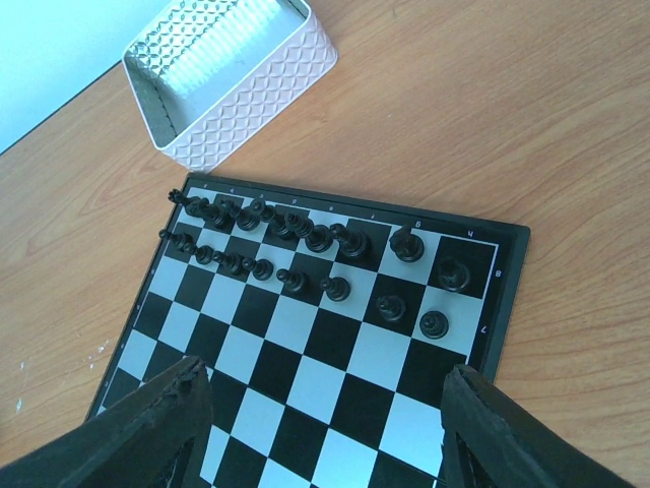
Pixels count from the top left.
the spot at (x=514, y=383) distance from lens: 8in.
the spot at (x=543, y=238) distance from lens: 9in.
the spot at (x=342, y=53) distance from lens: 13in.
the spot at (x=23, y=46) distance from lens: 20in.
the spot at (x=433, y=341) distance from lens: 9in.
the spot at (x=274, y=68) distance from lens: 12in.
